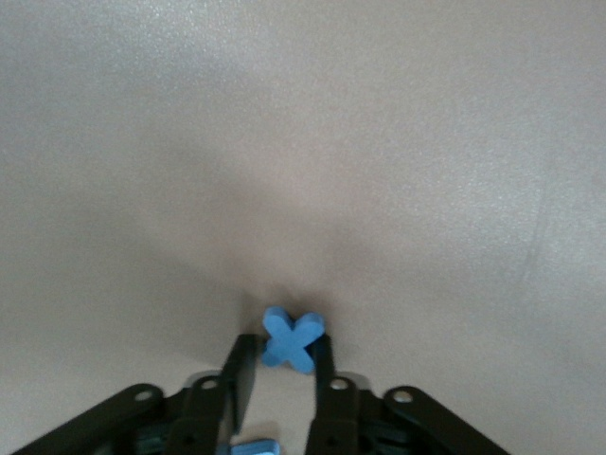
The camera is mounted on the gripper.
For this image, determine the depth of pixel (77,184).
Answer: 0.143 m.
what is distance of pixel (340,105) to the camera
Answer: 0.135 m.
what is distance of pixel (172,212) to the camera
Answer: 0.145 m.
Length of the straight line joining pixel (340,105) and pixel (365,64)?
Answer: 0.017 m.
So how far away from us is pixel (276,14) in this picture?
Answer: 0.128 m.
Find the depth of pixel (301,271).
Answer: 0.150 m.
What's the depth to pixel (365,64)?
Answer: 0.132 m.
